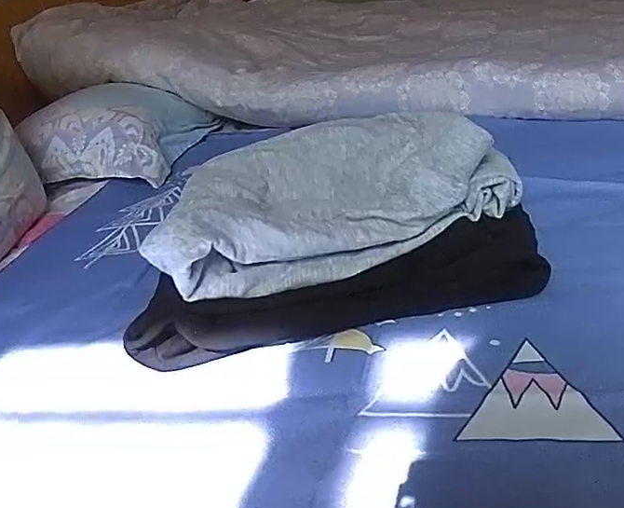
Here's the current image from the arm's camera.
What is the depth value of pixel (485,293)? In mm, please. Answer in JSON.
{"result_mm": 477}
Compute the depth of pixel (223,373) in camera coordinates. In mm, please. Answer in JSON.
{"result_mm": 457}
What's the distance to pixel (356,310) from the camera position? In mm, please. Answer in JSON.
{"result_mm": 475}
